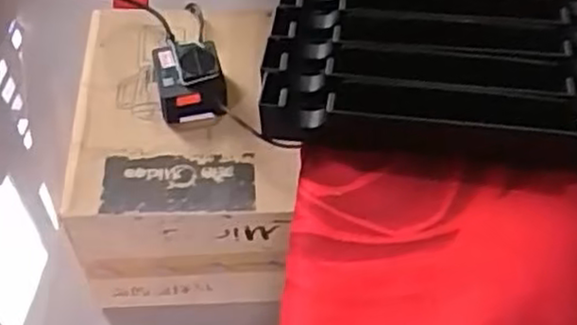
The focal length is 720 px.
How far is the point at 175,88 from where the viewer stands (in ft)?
2.599

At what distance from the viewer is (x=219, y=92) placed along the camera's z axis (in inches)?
31.79

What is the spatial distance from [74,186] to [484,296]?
20.66 inches

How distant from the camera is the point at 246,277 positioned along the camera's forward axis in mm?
845

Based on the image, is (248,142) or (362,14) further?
(248,142)

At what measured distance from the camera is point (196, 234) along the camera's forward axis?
2.512 feet

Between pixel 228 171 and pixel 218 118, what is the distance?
0.070m

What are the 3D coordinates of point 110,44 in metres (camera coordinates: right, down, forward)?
(-0.222, -0.147, 0.900)

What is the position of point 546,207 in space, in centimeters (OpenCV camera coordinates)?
(13.1, 2.3, 36.7)

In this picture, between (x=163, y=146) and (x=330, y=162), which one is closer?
(x=330, y=162)

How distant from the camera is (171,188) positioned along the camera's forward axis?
0.763 meters

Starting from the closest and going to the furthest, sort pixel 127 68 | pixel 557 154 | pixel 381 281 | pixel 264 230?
pixel 381 281 < pixel 557 154 < pixel 264 230 < pixel 127 68

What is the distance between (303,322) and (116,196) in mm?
458

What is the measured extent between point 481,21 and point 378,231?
147mm

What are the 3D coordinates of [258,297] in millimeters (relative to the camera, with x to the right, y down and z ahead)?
(-37, 165, 882)

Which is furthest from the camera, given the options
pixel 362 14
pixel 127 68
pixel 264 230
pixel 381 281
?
pixel 127 68

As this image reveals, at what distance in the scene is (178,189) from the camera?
0.762 m

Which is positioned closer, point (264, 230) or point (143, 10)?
point (264, 230)

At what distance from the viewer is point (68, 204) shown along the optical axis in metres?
0.731

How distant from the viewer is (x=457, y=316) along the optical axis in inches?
12.91

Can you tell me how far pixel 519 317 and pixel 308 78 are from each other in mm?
169

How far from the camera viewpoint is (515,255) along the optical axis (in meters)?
0.350

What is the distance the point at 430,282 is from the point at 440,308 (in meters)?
0.014
